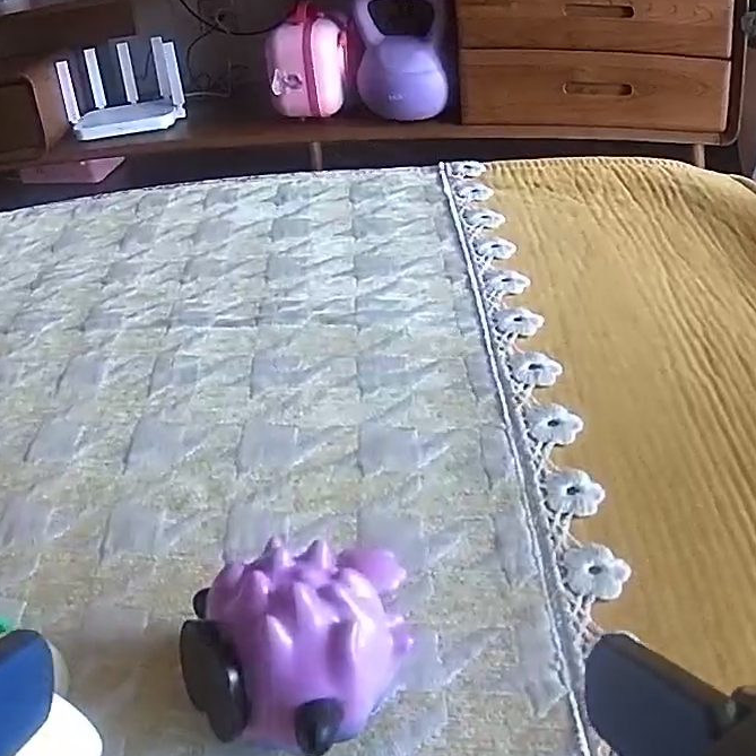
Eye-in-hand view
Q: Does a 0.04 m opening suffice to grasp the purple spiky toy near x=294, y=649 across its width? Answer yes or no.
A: no
